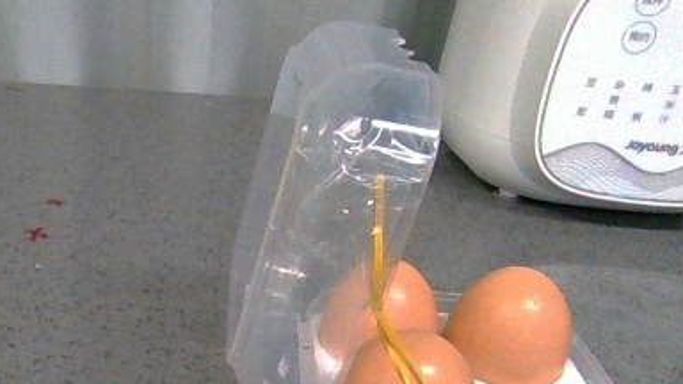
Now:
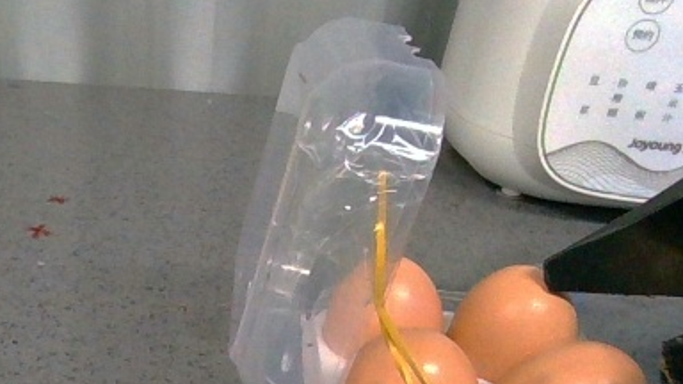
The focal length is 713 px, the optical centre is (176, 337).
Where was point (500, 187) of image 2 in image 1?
[498, 189]
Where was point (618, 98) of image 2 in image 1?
[614, 100]
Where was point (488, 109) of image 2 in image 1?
[485, 111]
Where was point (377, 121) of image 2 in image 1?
[374, 125]
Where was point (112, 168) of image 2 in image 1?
[110, 170]
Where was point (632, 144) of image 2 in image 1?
[629, 146]
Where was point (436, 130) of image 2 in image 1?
[433, 134]
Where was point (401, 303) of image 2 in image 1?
[397, 305]
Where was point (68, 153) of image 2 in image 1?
[66, 156]
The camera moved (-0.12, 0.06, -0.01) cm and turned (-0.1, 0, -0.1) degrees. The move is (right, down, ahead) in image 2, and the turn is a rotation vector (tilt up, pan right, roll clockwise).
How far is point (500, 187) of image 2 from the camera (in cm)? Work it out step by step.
Match in image 1: (498, 189)
Lens distortion: small
Corrected for the turn = (498, 189) rotated by (0.1, 0, 0.1) degrees = (498, 188)
Shift in x = 498 - 500 = -2 px, too small to triangulate
Depth: about 50.6 cm
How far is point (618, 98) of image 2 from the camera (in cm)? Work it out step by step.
Match in image 1: (614, 100)
Lens distortion: small
Corrected for the turn = (614, 100) rotated by (0.1, 0, 0.1) degrees = (615, 99)
Shift in x = 615 - 618 = -3 px, too small to triangulate
Depth: about 40.9 cm
